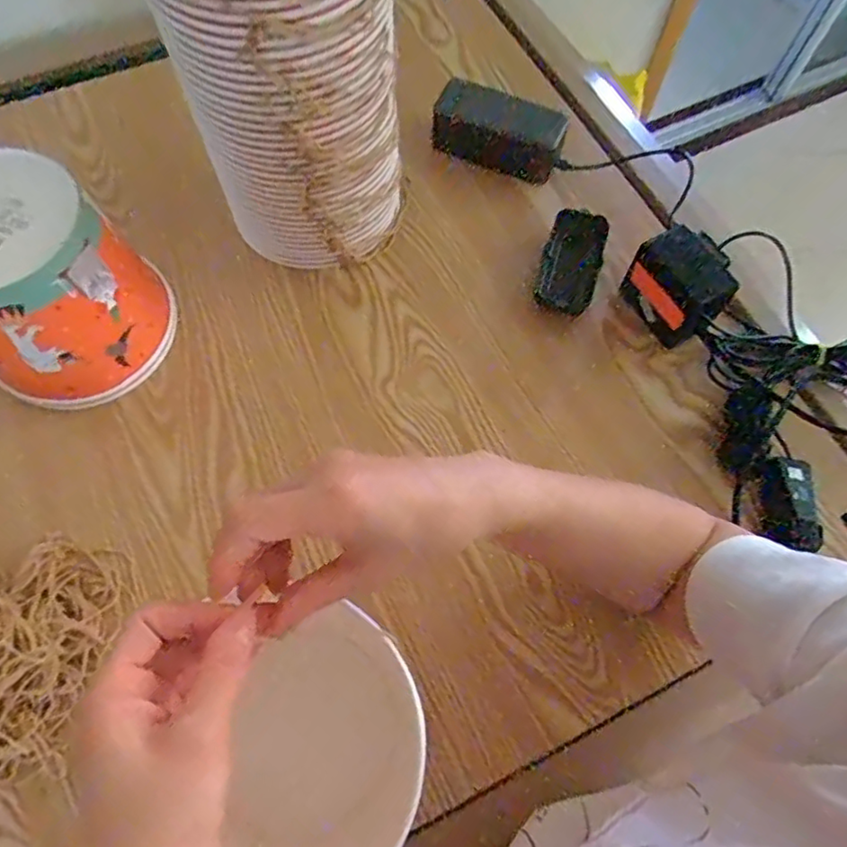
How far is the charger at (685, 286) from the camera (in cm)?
52.3
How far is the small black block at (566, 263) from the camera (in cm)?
56.7
